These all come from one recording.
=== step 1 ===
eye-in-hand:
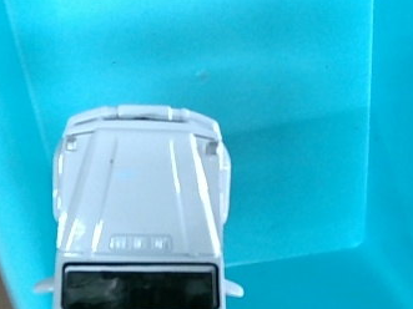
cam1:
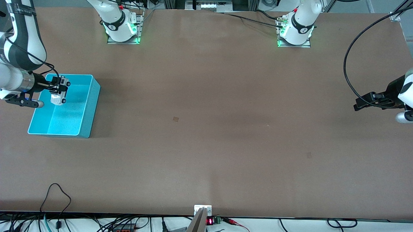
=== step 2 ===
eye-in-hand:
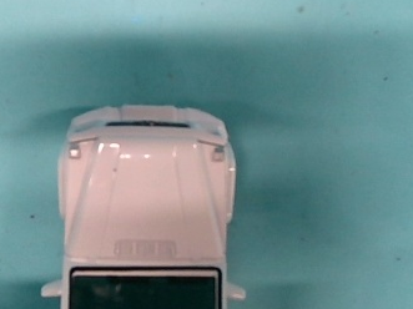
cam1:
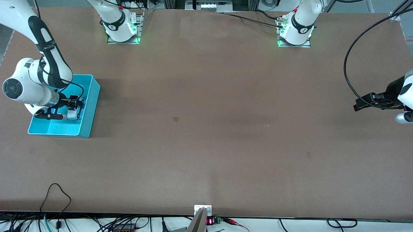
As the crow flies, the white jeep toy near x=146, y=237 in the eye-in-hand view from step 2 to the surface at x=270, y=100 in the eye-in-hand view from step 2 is 63 millimetres.
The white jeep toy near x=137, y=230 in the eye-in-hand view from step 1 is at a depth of 132 millimetres.
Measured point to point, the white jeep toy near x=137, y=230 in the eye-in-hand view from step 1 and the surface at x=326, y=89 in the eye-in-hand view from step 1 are 224 millimetres apart.
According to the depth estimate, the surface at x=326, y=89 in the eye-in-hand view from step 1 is 324 millimetres from the camera.
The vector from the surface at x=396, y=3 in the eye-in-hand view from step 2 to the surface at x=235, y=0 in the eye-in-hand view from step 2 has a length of 50 millimetres.
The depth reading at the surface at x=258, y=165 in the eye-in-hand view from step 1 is 340 millimetres.
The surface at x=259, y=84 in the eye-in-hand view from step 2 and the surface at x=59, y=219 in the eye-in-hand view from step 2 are 81 millimetres apart.
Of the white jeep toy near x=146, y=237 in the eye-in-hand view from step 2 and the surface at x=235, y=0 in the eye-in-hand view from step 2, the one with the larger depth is the surface at x=235, y=0 in the eye-in-hand view from step 2.
